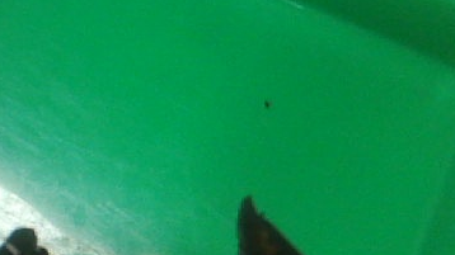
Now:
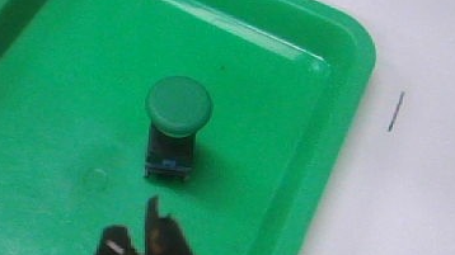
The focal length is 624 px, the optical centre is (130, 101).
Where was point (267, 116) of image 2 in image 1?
[354, 201]
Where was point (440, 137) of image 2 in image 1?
out of view
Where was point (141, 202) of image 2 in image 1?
out of view
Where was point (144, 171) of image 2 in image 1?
out of view
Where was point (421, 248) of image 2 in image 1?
out of view
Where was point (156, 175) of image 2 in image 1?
out of view
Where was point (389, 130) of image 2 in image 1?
out of view
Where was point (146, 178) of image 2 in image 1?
out of view
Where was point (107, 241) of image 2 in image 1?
on the gripper
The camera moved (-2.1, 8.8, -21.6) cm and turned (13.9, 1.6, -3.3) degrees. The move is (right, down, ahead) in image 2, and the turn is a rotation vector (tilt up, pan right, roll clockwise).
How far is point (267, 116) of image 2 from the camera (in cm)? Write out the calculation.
Match in image 1: (354, 201)
Lens distortion: small
Without the rotation = (354, 201) rotated by (-13.9, -1.6, 3.3) degrees = (339, 378)
Disparity in y = 378 - 116 = 262 px
Pixels from centre = 378 - 101 = 277 px
Depth = (focal length * move down - pixels from centre * move ahead) / disparity = (624 * 8.8 - 277 * (-21.6)) / 262 = (5491.2 - (-5983.2)) / 262 = 11474.4 / 262 = 43.8 cm
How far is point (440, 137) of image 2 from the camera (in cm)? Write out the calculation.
Match in image 1: out of view, so can't triangulate
Depth: about 44.1 cm
